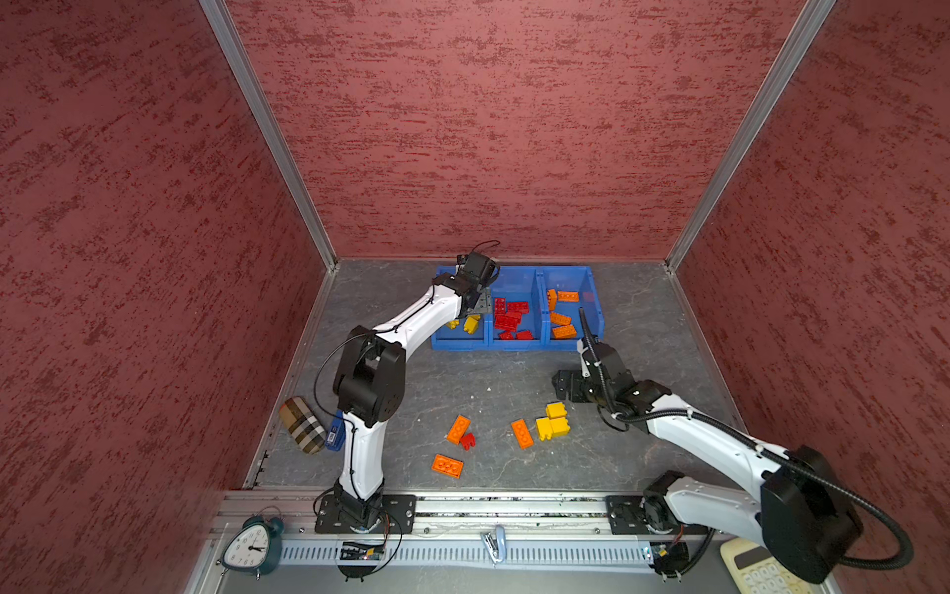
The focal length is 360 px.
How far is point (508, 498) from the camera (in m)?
0.794
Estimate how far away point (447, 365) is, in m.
0.987
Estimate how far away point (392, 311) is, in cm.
110.5
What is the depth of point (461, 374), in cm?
97.3
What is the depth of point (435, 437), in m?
0.865
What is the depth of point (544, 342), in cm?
96.3
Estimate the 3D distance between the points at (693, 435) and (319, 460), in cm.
78.2
